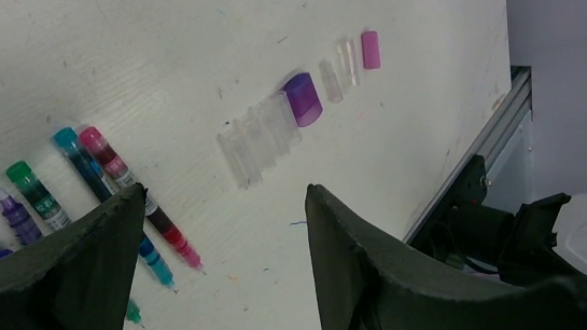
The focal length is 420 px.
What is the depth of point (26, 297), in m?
0.065
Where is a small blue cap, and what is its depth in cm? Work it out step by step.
Position in the image: (67, 139)
Edge pixels: (60, 129), (74, 153)
Size in the image = sqrt((74 - 60)^2 + (153 - 129)^2) = 28 px
Actual size ≈ 1.3 cm
Depth = focal length * actual size / size in the image = 420 * 1.3 / 28 = 19.5 cm
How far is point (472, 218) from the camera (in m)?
0.468
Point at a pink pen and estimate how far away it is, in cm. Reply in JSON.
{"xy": [93, 139], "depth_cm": 20.5}
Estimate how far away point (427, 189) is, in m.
0.477
